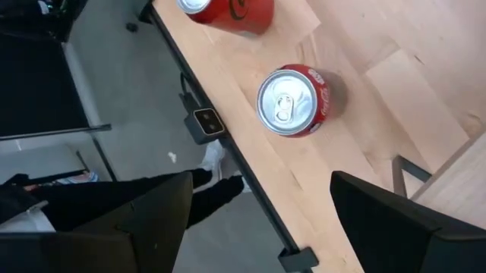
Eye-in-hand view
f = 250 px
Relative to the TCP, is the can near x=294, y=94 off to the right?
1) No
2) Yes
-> 2)
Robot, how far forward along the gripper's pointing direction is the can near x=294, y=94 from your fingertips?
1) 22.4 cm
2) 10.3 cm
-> 2)
